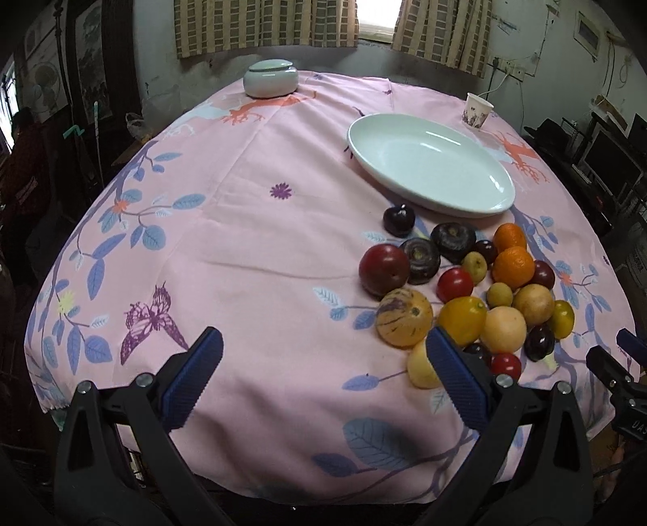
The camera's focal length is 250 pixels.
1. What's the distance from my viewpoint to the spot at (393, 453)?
11.3 cm.
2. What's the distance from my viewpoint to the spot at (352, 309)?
18.9 cm.
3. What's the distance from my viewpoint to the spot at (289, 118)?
40.5 cm.
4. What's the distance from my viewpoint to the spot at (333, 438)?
11.9 cm.
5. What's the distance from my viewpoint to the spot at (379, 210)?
26.0 cm.
